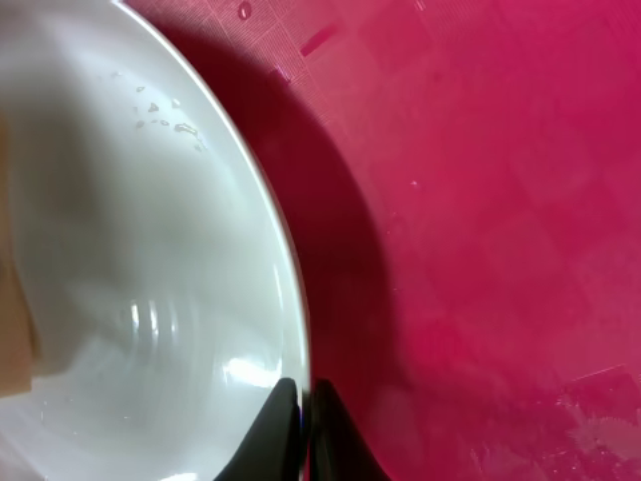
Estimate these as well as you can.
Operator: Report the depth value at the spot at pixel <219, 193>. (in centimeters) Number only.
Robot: 10.7
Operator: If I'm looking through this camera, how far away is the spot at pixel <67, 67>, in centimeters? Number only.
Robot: 11.7
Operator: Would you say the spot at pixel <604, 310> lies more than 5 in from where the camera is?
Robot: no
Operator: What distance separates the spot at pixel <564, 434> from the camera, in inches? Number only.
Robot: 3.7
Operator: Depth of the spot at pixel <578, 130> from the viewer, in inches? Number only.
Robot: 3.2
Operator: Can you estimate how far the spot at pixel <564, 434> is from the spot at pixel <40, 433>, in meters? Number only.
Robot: 0.172
